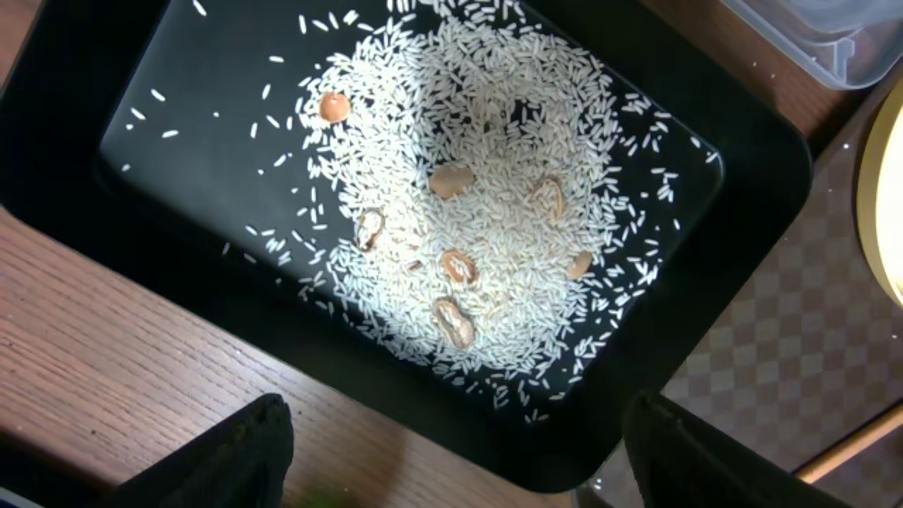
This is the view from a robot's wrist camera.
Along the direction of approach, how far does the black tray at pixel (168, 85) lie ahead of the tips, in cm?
about 13.2 cm
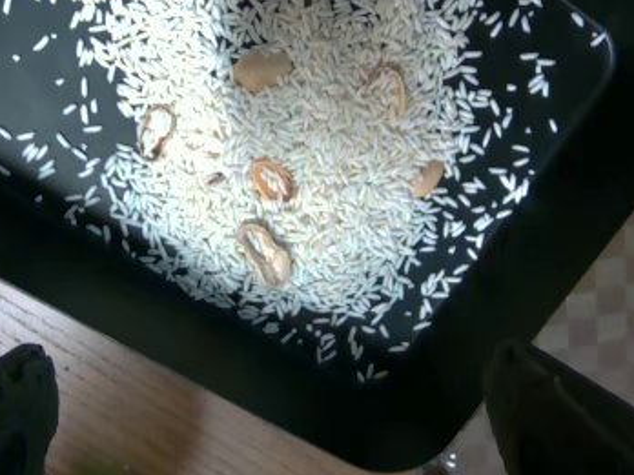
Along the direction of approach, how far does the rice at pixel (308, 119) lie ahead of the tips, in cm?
about 12.5 cm
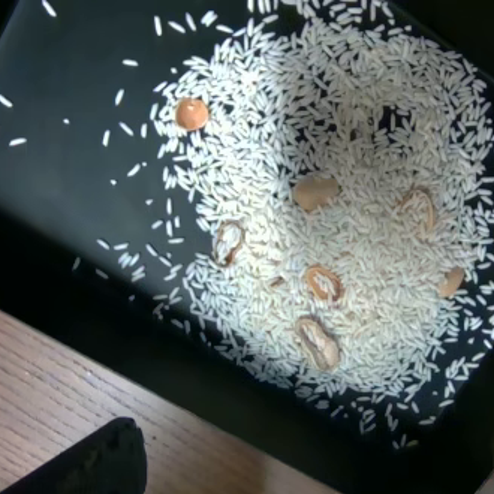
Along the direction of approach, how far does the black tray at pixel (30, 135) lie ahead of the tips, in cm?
about 12.9 cm
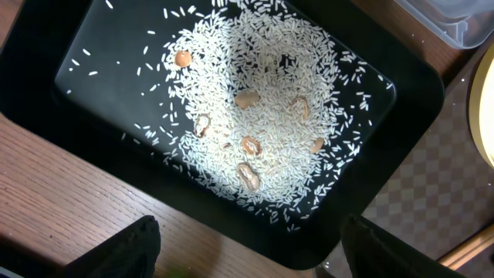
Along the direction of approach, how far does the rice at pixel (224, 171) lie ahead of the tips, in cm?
about 11.4 cm
